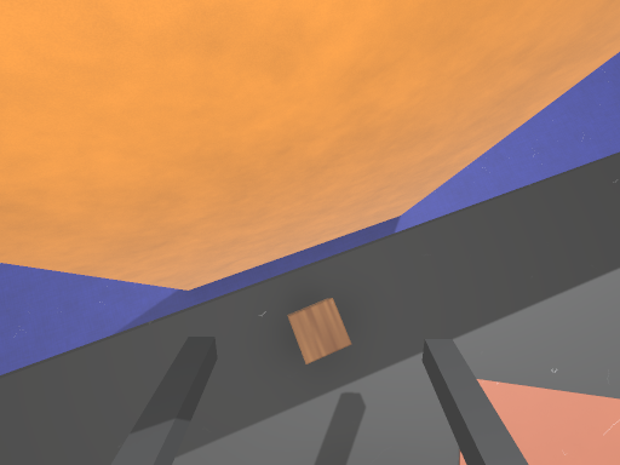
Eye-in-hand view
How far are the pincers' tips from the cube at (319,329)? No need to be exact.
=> 3 centimetres.
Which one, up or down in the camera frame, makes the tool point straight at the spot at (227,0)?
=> Up.
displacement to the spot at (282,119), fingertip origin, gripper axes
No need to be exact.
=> 3 centimetres to the left; 10 centimetres up; 14 centimetres forward.
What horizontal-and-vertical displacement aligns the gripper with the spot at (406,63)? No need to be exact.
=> 6 centimetres to the right; 14 centimetres up.
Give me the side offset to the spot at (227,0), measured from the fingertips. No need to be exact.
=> 4 centimetres to the left.
